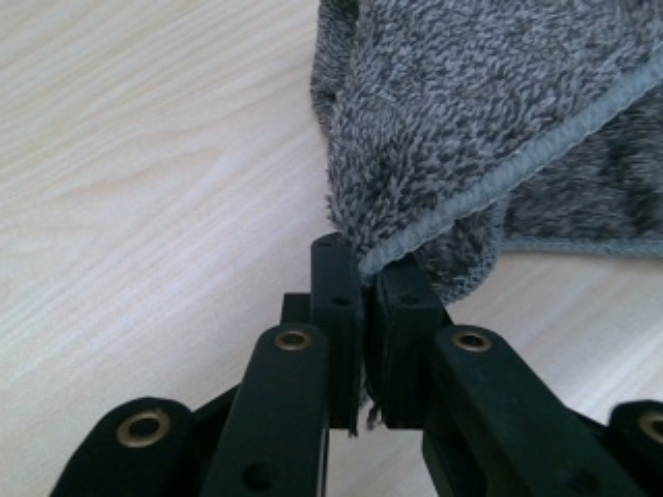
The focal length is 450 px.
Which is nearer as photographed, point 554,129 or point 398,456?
point 554,129

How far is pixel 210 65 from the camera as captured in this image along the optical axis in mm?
209

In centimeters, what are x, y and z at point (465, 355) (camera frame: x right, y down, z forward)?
(2.0, 1.6, 6.9)

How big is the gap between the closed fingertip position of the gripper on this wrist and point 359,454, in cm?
6.5

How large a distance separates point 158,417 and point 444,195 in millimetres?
62

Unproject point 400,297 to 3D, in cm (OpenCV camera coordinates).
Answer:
(1.2, 0.9, 8.2)

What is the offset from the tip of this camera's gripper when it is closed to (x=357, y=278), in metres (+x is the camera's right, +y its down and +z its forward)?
(-0.001, -0.001, -0.022)

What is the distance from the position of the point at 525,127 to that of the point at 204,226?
126mm

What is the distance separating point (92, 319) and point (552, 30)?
164 mm

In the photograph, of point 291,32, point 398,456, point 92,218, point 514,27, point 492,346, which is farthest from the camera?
point 291,32

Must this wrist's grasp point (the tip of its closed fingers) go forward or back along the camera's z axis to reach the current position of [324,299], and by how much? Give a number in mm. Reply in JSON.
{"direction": "back", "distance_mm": 31}

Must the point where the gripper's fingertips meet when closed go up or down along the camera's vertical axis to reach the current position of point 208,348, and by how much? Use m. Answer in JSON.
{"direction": "down", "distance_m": 0.028}

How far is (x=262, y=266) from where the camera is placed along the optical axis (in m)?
0.17

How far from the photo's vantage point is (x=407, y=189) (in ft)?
0.30

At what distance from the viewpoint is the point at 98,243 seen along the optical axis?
0.566ft

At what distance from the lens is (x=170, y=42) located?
0.22 m

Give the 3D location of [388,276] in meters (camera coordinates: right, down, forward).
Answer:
(0.011, 0.006, 0.090)

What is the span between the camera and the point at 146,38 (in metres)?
0.22

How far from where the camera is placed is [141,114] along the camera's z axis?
0.20m

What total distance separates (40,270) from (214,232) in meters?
0.07

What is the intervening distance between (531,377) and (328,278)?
0.04 metres

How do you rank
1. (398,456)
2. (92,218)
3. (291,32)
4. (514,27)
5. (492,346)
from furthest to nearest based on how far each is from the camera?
(291,32), (92,218), (398,456), (514,27), (492,346)

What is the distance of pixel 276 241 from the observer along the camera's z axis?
0.17 m

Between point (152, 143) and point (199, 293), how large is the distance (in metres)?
0.07

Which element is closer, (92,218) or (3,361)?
(3,361)

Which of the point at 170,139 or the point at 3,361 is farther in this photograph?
the point at 170,139

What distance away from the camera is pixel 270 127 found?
19.4 cm
